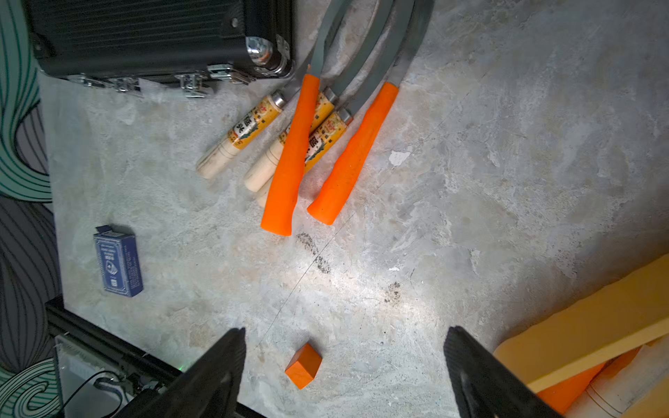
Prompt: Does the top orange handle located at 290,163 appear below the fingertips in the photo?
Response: Nope.

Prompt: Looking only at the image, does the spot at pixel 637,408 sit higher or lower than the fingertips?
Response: Lower.

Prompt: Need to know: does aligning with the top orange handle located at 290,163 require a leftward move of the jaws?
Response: Yep.

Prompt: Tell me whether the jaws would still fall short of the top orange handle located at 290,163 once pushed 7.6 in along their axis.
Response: Nope.

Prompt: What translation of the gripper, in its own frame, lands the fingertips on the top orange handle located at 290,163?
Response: 1.9 in left, 0.9 in up, 6.0 in forward.

